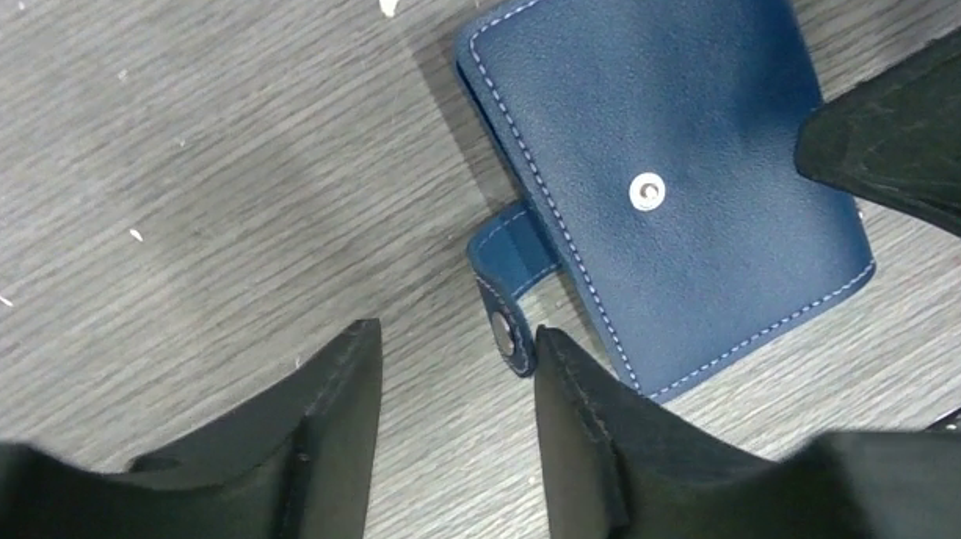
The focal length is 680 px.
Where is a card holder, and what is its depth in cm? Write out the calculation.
Position in the image: (635, 71)
Edges: (500, 211), (820, 98)
Apparent size = √((820 − 500)² + (211 − 98)²) = 339 px
Actual size ≈ 8.0 cm
Depth = focal length × actual size ÷ apparent size = 680 × 8.0 ÷ 339 = 16.0 cm
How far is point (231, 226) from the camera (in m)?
0.16
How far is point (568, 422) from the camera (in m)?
0.10
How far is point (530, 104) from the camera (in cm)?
15.0
